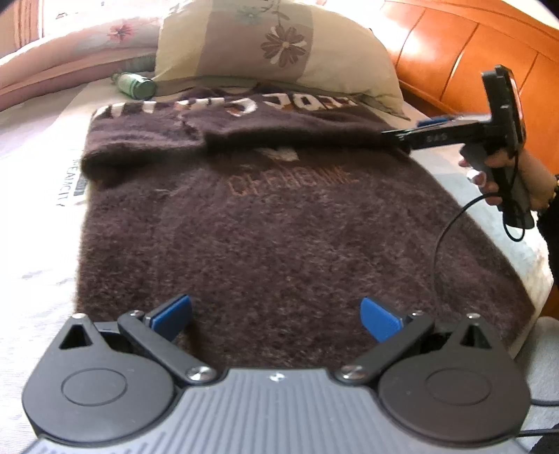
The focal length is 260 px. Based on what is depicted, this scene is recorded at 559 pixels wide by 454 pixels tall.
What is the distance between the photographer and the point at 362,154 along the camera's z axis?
33.1 cm

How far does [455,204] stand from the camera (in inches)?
11.53

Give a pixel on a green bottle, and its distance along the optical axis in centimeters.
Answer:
(135, 86), 38.9 centimeters

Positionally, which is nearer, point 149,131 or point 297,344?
point 297,344

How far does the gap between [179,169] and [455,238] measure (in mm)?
313

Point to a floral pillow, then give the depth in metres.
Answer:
[280,45], 0.460 metres

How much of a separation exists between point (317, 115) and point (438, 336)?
361 mm

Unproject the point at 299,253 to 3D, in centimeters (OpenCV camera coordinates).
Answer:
(1.7, 1.4, 19.7)

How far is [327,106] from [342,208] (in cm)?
25.1

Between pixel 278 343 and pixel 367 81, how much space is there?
65.5 cm

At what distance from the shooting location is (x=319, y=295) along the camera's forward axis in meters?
0.174

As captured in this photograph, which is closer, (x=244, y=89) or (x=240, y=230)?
(x=240, y=230)

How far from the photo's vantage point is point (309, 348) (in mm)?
148

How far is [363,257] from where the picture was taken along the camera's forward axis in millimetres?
205

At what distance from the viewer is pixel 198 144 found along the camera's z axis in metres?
0.265

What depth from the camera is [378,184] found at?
28.7 centimetres

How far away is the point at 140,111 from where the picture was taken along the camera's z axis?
31.0cm

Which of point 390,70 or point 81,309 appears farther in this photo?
point 390,70

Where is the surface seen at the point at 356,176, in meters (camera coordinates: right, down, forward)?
(0.092, -0.067, 0.289)

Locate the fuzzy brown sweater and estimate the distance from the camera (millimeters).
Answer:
[280, 238], 204 millimeters
